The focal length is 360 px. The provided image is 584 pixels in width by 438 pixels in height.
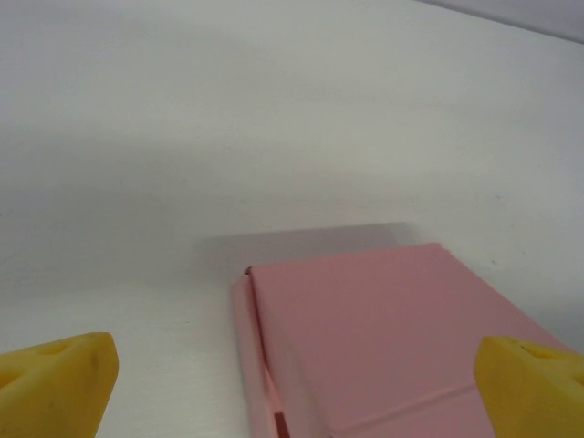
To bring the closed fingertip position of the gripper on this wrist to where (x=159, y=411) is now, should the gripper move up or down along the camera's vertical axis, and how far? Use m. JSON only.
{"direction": "down", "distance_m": 0.071}

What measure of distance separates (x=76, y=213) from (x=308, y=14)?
0.29 metres

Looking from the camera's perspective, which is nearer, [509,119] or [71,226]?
[71,226]

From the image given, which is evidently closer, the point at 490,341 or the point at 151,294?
the point at 490,341

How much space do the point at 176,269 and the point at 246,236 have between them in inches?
2.04

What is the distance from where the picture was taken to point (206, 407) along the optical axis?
0.20 m

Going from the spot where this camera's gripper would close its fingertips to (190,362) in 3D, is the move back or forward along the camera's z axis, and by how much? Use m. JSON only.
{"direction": "forward", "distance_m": 0.114}

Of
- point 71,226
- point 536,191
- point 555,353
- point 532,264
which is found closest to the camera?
point 555,353

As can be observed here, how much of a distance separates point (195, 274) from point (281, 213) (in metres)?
0.08

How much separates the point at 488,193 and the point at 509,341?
312 mm

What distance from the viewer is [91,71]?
0.833 ft

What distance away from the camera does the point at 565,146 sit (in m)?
0.43

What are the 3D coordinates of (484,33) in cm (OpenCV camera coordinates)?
(25.8, -24.5, 46.7)

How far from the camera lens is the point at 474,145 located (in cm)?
37.5

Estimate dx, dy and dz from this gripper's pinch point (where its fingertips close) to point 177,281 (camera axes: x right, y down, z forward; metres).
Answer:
(-0.071, 0.004, 0.129)

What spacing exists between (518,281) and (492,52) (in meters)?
0.31

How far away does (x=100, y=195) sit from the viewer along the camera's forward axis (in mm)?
225

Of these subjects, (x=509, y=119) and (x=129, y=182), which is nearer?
(x=129, y=182)

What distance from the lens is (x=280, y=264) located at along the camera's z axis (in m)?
0.21

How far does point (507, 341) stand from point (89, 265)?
0.687 ft

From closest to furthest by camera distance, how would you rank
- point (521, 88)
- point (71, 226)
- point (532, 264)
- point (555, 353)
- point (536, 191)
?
point (555, 353)
point (71, 226)
point (532, 264)
point (536, 191)
point (521, 88)

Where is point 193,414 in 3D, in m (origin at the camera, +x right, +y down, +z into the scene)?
(-0.053, 0.109, 0.198)

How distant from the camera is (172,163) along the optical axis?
25.0 centimetres

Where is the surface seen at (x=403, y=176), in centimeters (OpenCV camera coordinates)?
(10.3, -3.8, 32.2)

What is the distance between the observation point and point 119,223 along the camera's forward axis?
0.22 m

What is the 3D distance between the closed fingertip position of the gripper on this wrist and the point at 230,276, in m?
0.15

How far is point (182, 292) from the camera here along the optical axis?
0.22 metres
